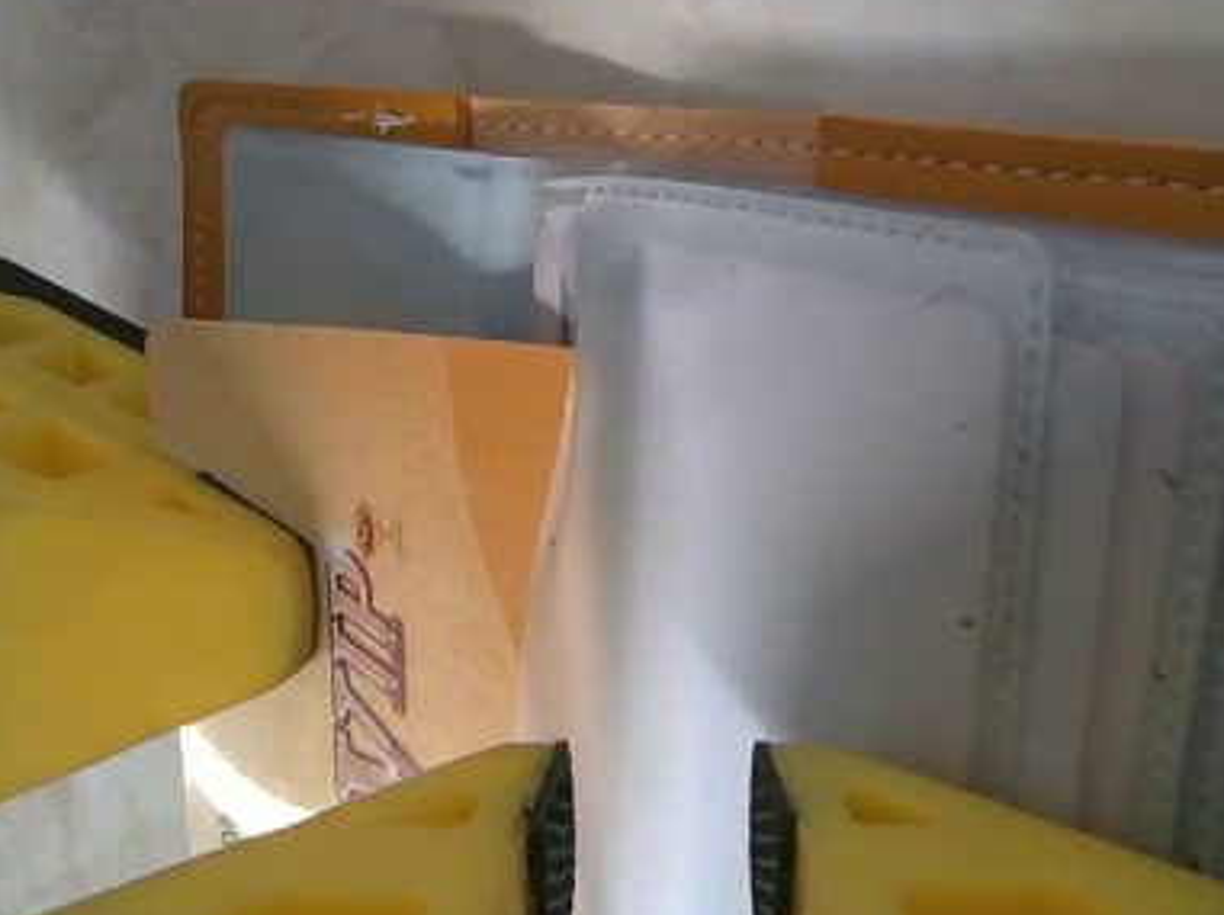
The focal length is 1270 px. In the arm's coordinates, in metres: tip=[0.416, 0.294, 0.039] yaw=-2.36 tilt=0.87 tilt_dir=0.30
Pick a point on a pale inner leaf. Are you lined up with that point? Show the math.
Pale inner leaf: pixel (756, 473)
Going straight down, the gripper lands at: (744, 770)
Error right in the picture: about 0.001 m
Error up in the picture: about 0.024 m
Picture right, in the arm's axes = (cos(yaw), sin(yaw)) = (cos(-2.36), sin(-2.36)) = (-0.710, -0.704)
Picture up, in the arm's axes = (-sin(yaw), cos(yaw)) = (0.704, -0.710)
Move = error right * picture right + error up * picture up = 0.001 * (-0.710, -0.704) + 0.024 * (0.704, -0.710) = (0.016, -0.018) m
Target = tip + move = (0.416, 0.294) + (0.016, -0.018) = (0.432, 0.276) m
Length of the move = sqrt(0.016^2 + (-0.018)^2) = 0.024 m
Lined up (within 0.02 m)? 0.024 >= 0.02, so no
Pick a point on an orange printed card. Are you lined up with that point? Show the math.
Orange printed card: pixel (416, 573)
Going straight down, the gripper lands at: (744, 770)
Error right in the picture: about -0.040 m
Error up in the picture: about 0.008 m
Picture right, in the arm's axes = (cos(yaw), sin(yaw)) = (cos(-2.36), sin(-2.36)) = (-0.710, -0.704)
Picture up, in the arm's axes = (-sin(yaw), cos(yaw)) = (0.704, -0.710)
Move = error right * picture right + error up * picture up = -0.040 * (-0.710, -0.704) + 0.008 * (0.704, -0.710) = (0.034, 0.022) m
Target = tip + move = (0.416, 0.294) + (0.034, 0.022) = (0.450, 0.316) m
Length of the move = sqrt(0.034^2 + 0.022^2) = 0.040 m
Lined up (within 0.02 m)? 0.040 >= 0.02, so no
